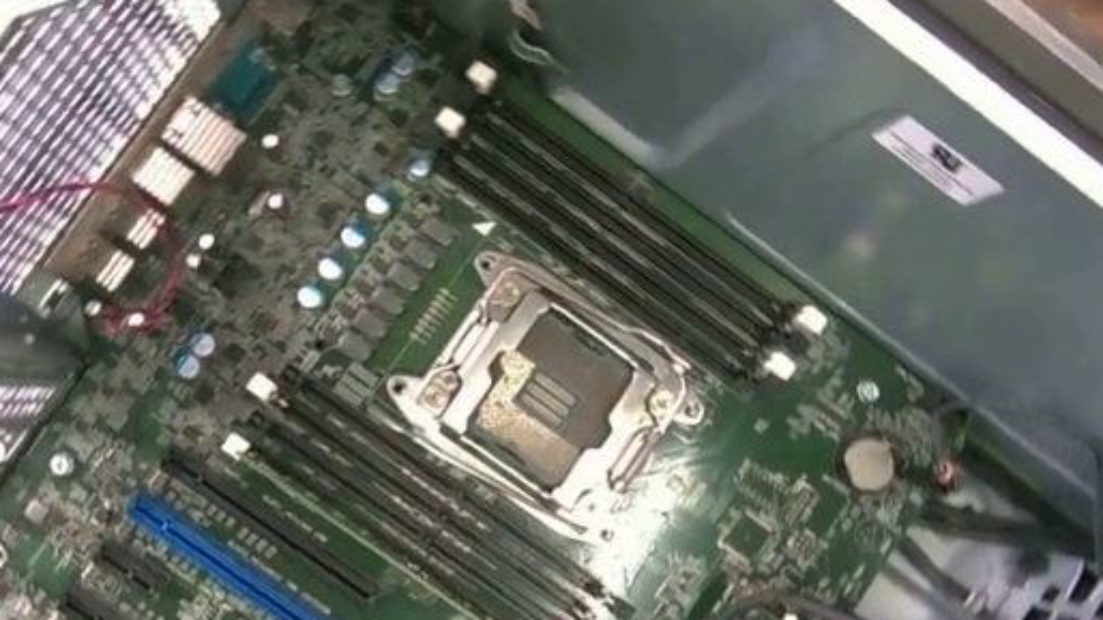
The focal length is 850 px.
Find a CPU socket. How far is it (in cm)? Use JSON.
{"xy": [546, 397], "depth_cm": 31.2}
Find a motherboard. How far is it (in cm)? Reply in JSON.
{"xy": [464, 406], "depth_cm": 30.6}
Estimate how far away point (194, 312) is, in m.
0.31
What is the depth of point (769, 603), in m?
0.30
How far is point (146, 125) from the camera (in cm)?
27.2
